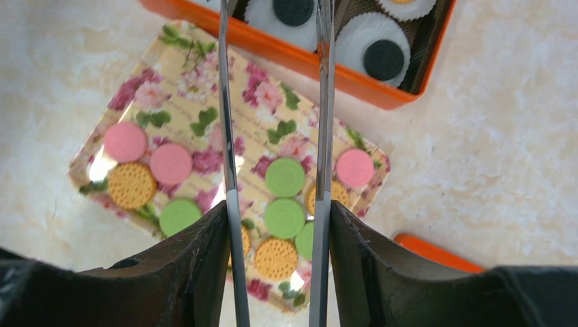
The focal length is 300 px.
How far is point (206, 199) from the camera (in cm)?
32.6
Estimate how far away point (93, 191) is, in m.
0.31
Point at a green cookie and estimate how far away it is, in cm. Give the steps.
Position in the image: (283, 211)
Edges: (264, 219), (305, 219)
Size in pixels = 305 - 264 = 41 px
Real size ≈ 4.4 cm
Depth = focal length * real size / size in pixels = 300 * 4.4 / 41 = 32.2 cm
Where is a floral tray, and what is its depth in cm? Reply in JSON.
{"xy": [165, 99], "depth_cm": 32.3}
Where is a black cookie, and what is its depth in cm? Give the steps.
Position in the image: (384, 54)
Edges: (369, 46), (397, 74)
Size in pixels = sqrt((397 - 369)^2 + (74 - 46)^2) = 40 px
Real size ≈ 4.5 cm
Depth = focal length * real size / size in pixels = 300 * 4.5 / 40 = 33.8 cm
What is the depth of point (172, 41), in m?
0.33
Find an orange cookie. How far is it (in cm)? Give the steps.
Position in the image: (131, 180)
Edges: (119, 165), (142, 205)
Size in pixels = sqrt((142 - 119)^2 + (205 - 165)^2) = 46 px
Real size ≈ 4.9 cm
Depth = focal length * real size / size in pixels = 300 * 4.9 / 46 = 32.0 cm
